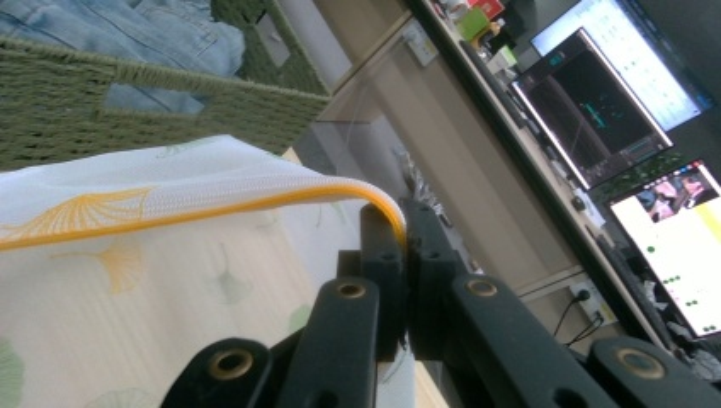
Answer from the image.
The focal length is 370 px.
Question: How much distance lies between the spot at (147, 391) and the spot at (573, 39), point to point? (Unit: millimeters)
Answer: roughly 1796 millimeters

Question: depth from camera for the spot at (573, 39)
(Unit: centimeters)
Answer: Roughly 149.7 centimeters.

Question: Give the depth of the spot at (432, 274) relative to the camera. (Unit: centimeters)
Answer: 7.8 centimeters.

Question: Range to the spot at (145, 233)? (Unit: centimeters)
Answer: The spot at (145, 233) sits about 31.6 centimeters away.

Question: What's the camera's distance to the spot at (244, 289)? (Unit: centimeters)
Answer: About 35.6 centimeters from the camera.

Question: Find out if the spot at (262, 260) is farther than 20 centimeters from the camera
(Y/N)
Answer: Y.

